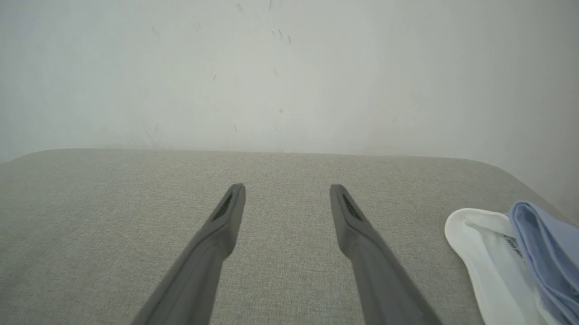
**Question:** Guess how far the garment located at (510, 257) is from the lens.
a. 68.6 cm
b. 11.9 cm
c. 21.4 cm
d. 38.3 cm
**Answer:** c. 21.4 cm

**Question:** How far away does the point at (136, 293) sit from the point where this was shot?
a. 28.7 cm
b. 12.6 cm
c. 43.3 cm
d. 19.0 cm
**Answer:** d. 19.0 cm

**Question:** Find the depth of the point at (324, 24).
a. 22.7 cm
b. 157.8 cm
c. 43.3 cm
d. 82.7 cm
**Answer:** c. 43.3 cm

